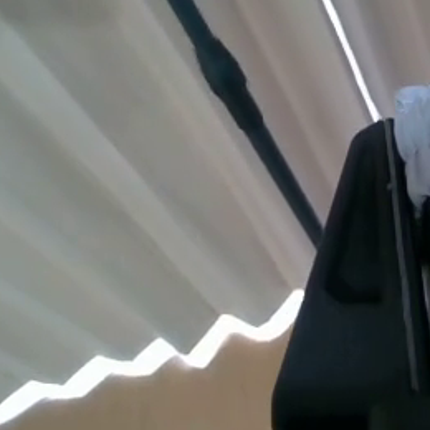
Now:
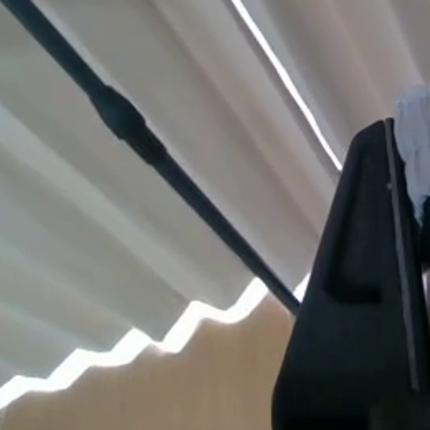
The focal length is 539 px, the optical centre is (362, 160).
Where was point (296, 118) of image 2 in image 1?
[361, 113]
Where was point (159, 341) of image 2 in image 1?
[185, 353]
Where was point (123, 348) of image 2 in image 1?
[145, 358]
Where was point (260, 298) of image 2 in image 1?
[294, 311]
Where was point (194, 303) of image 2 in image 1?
[225, 316]
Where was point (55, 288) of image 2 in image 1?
[84, 288]
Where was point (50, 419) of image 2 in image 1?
out of view
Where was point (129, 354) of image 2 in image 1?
[152, 365]
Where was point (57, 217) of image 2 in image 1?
[96, 209]
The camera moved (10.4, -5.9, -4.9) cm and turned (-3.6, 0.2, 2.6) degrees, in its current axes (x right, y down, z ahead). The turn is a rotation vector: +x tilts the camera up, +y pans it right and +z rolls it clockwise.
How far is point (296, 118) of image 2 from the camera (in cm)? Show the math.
In image 1: (361, 113)
Lens distortion: small
Without the rotation = (361, 113) rotated by (3.6, -0.2, -2.6) degrees = (356, 79)
Parallax in x = 356 - 296 = 60 px
Pixels from centre = 356 - 362 = -6 px
Depth = (focal length * move right - pixels from centre * move ahead) / parallax = (539 * 10.4 - (-6) * (-4.9)) / 60 = (5605.6 - 29.4) / 60 = 5576.2 / 60 = 92.9 cm
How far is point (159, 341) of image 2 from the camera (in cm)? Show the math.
In image 1: (185, 353)
Lens distortion: small
Without the rotation = (185, 353) rotated by (3.6, -0.2, -2.6) degrees = (195, 323)
Parallax in x = 195 - 159 = 36 px
Pixels from centre = 195 - 362 = -167 px
Depth = (focal length * move right - pixels from centre * move ahead) / parallax = (539 * 10.4 - (-167) * (-4.9)) / 36 = (5605.6 - 818.3) / 36 = 4787.3 / 36 = 133.0 cm
